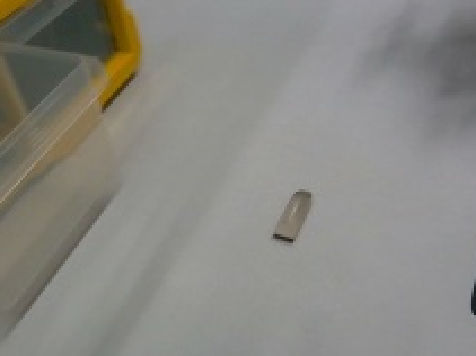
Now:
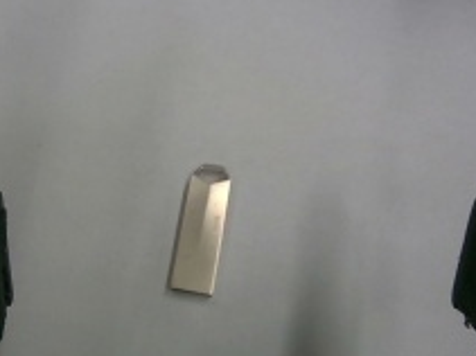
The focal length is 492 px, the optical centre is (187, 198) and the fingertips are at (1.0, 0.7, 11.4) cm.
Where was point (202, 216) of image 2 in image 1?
[296, 209]
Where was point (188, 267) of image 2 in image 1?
[285, 227]
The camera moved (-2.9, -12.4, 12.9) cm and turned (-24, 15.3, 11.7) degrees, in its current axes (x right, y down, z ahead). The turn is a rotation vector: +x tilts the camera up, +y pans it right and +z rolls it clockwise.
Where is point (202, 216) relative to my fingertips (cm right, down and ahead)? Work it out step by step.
In image 1: (296, 209)
Lens distortion: small
Corrected for the turn = (296, 209) rotated by (24, -15.3, -11.7) degrees = (143, -16)
Parallax in y = -16 - 216 = -232 px
Pixels from centre = -16 - 198 = -214 px
Depth = (focal length · move down - pixels from centre · move ahead) / parallax = (492 · (-12.4) - (-214) · 12.9) / (-232) = (-6100.8 - (-2760.6)) / (-232) = -3340.2 / (-232) = 14.4 cm
Right of the camera = (x - centre x) · depth / focal length = (202 - 187) · 14.4 / 492 = 0.4 cm
Down from the camera = (y - centre y) · depth / focal length = (216 - 198) · 14.4 / 492 = 0.5 cm
From the fingertips = (right, down, depth) - fingertips = (0.4, 0.5, 14.4) - (1.0, 0.7, 11.4) = (-0.6, -0.2, 3.0) cm
Would closing now pinch that exact spot? no
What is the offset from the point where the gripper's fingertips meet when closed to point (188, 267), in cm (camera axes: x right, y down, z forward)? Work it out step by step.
In image 1: (285, 227)
Lens distortion: small
Corrected for the turn = (285, 227) rotated by (24, -15.3, -11.7) degrees = (135, 6)
Parallax in y = 6 - 267 = -261 px
Pixels from centre = 6 - 198 = -192 px
Depth = (focal length · move down - pixels from centre · move ahead) / parallax = (492 · (-12.4) - (-192) · 12.9) / (-261) = (-6100.8 - (-2476.8)) / (-261) = -3624 / (-261) = 13.9 cm
Right of the camera = (x - centre x) · depth / focal length = (188 - 187) · 13.9 / 492 = 0.0 cm
Down from the camera = (y - centre y) · depth / focal length = (267 - 198) · 13.9 / 492 = 1.9 cm
From the fingertips = (right, down, depth) - fingertips = (0.0, 1.9, 13.9) - (1.0, 0.7, 11.4) = (-1.0, 1.2, 2.5) cm
Would closing now pinch that exact spot? no
